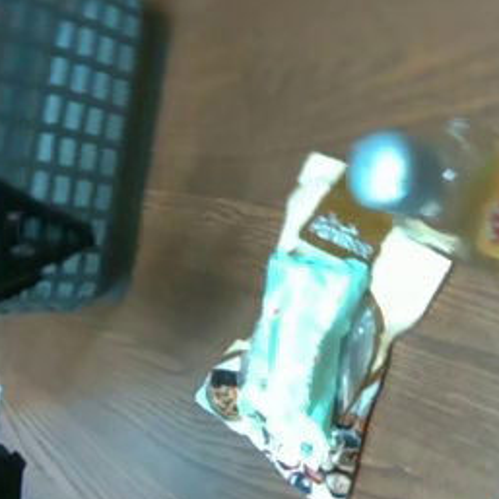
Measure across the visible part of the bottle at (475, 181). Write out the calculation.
Physical size ~ 5.4 cm
Edge pixels: (450, 253), (492, 136)
Size in the image = sqrt((492 - 450)**2 + (253 - 136)**2) = 124 px
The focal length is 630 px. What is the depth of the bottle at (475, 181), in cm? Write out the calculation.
Distance = focal length * physical size / size in the image = 630 * 5.4 / 124 = 27.4 cm
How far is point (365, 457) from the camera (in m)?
0.435
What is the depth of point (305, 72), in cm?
52.4
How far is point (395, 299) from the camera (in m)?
0.408
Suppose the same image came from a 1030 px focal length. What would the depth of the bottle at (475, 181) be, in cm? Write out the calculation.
Distance = focal length * physical size / size in the image = 1030 * 5.4 / 124 = 44.9 cm
